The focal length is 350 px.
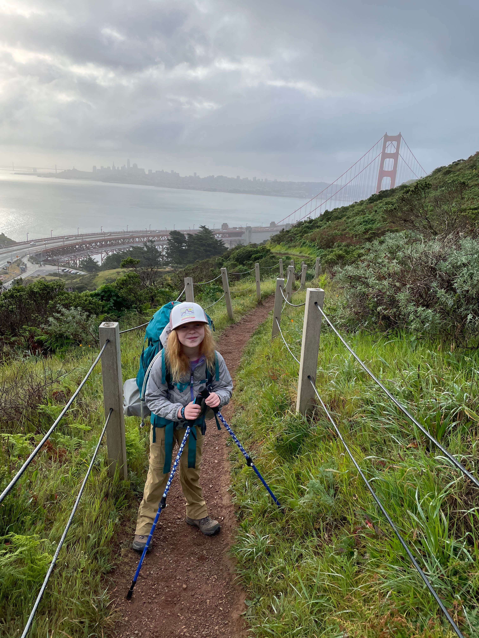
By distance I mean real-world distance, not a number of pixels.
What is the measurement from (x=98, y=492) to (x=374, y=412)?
210cm

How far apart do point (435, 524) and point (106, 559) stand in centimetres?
197

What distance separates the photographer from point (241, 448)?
2.54 metres

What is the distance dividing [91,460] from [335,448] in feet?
5.68

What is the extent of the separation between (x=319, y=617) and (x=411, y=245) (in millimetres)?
4413

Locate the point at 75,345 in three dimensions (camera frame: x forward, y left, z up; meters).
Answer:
(6.38, 2.94, -0.47)

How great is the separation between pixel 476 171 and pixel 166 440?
32675 millimetres

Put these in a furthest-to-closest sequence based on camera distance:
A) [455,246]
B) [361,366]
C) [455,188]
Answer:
[455,188]
[455,246]
[361,366]

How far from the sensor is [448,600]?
4.68 ft

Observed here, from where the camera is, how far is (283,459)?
2900 millimetres

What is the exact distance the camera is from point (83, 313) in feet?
23.6

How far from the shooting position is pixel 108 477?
274cm

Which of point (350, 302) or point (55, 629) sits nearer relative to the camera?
point (55, 629)

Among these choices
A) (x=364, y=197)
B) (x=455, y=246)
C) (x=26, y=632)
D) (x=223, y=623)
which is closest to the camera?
(x=26, y=632)

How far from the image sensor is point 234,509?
2887mm

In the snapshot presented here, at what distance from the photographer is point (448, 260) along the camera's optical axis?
370 centimetres

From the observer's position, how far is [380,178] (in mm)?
71062

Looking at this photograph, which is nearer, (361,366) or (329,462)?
(329,462)

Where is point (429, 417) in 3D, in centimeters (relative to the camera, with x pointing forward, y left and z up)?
(228, -122, -64)

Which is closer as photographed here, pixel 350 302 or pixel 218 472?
pixel 218 472

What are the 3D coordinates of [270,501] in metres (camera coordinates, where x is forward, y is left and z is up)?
(2.62, -0.23, -1.35)

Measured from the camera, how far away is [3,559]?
1.74 m

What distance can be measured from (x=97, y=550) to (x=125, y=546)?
0.26 meters
